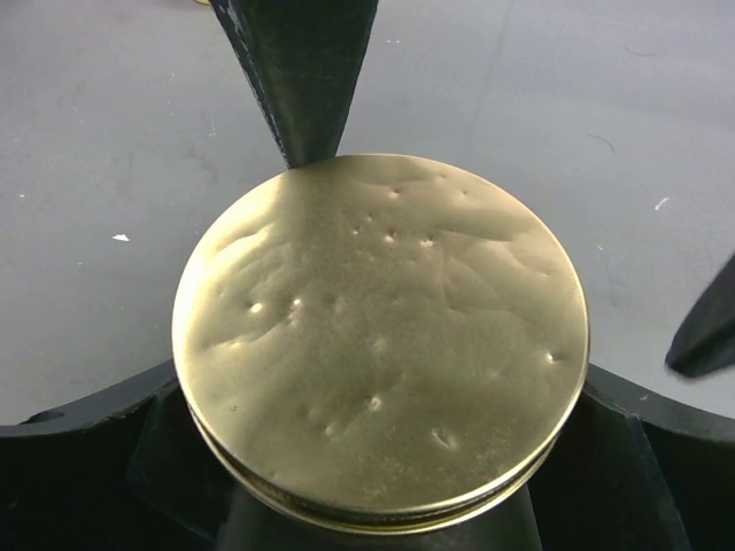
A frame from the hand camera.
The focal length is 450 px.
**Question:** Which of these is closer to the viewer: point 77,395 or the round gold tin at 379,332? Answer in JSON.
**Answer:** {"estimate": "round gold tin at 379,332"}

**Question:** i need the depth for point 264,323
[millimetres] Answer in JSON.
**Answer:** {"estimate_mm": 84}

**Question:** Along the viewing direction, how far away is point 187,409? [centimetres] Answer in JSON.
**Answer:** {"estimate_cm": 9.7}

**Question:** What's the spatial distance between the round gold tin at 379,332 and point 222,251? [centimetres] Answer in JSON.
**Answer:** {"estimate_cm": 3.8}

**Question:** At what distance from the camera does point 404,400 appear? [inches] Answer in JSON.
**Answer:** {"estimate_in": 3.0}

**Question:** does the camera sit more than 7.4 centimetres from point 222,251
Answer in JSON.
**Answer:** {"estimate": true}

